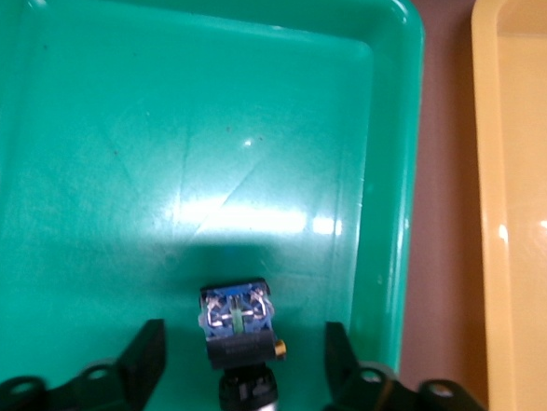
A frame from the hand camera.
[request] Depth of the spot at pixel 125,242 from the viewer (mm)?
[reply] 200 mm.
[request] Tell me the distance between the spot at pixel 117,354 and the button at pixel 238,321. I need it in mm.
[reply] 75 mm.
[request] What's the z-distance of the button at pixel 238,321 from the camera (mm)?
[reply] 175 mm.
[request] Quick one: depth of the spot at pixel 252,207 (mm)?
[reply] 209 mm.
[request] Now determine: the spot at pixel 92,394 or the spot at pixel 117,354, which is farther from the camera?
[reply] The spot at pixel 117,354.
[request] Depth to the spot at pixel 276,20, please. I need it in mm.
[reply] 218 mm.
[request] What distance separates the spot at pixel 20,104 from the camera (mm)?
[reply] 202 mm.
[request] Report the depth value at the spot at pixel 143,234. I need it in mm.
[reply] 202 mm.
